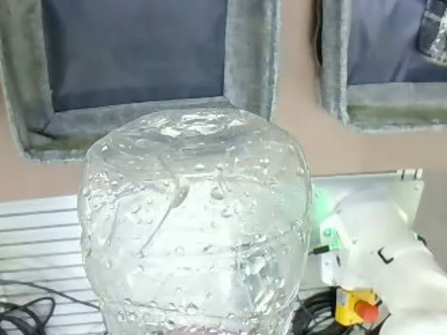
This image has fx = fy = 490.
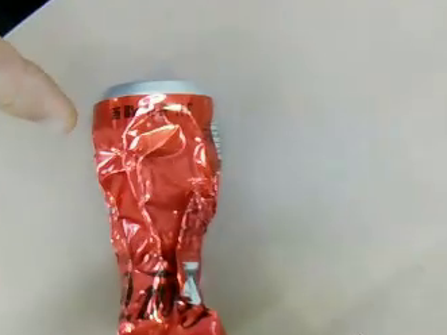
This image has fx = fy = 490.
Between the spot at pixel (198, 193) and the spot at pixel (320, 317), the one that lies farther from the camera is the spot at pixel (320, 317).
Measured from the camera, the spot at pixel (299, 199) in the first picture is 117 mm away.
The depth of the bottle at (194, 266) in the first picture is 104 mm.
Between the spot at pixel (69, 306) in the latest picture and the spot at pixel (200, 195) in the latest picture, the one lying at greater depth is the spot at pixel (69, 306) in the latest picture.
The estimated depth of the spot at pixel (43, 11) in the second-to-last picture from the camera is 499 mm.
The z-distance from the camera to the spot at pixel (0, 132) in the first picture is 559 mm.
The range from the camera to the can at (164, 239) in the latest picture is 194 mm.
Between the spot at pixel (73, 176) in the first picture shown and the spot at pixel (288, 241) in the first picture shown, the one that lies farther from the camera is the spot at pixel (73, 176) in the first picture shown.
